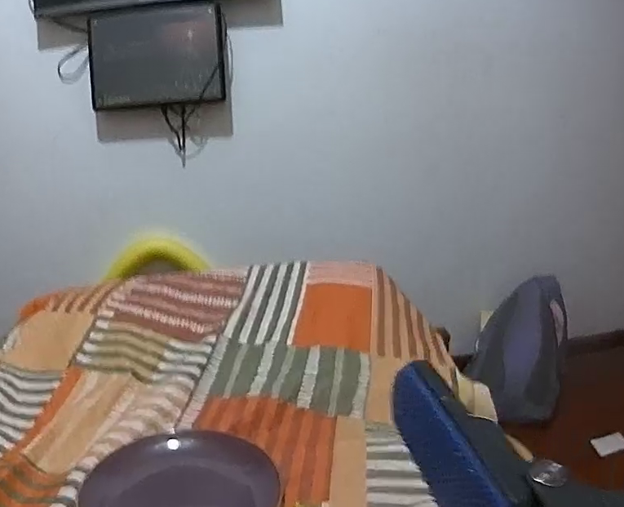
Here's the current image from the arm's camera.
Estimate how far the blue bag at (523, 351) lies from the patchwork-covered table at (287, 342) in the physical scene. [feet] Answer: 3.3 feet
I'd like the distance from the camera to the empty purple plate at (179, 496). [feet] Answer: 1.4 feet
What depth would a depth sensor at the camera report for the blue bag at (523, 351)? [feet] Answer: 4.7 feet
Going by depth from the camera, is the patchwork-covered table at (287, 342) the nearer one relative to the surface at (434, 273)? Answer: yes
